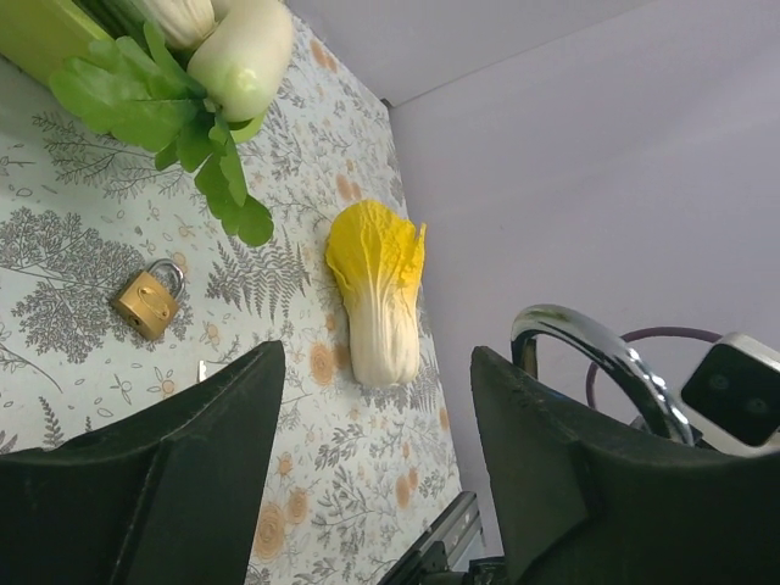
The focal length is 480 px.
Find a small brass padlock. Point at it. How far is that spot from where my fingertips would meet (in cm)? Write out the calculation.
Where the fingertips would meet: pixel (376, 354), depth ≈ 14.9 cm
Small brass padlock: pixel (149, 301), depth ≈ 30.9 cm
Ahead = object depth - fingertip depth = 30.9 - 14.9 = 16.0 cm
Right of the fingertips ≈ -14.9 cm
Down from the fingertips ≈ -1.5 cm
Distance = √(ahead² + right² + down²) = √(16.0² + (-14.9)² + (-1.5)²) = 21.9 cm
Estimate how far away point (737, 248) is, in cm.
69.1
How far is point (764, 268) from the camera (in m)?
0.676
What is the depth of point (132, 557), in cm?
6.4
